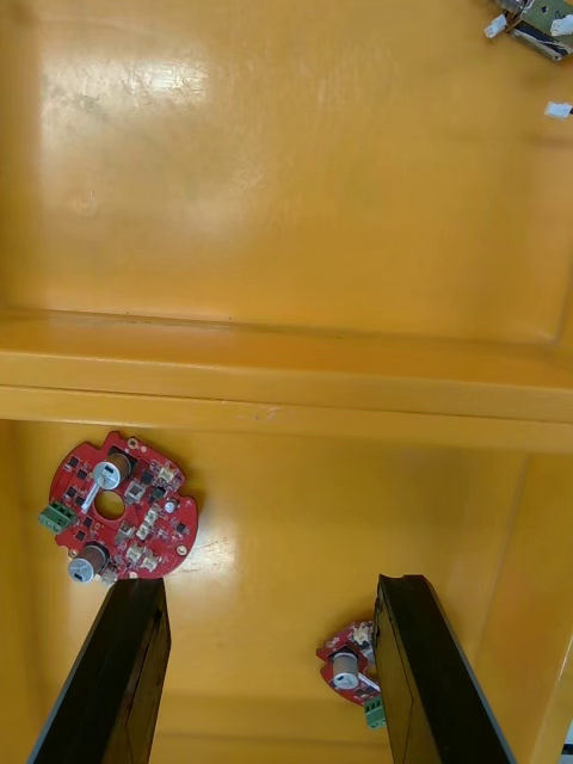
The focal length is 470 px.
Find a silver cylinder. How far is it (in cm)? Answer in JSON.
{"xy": [90, 561], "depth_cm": 26.5}
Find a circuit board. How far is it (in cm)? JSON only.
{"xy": [155, 529], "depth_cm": 27.0}
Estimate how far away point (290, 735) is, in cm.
33.9
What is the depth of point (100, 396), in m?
0.193
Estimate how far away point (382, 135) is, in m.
0.225
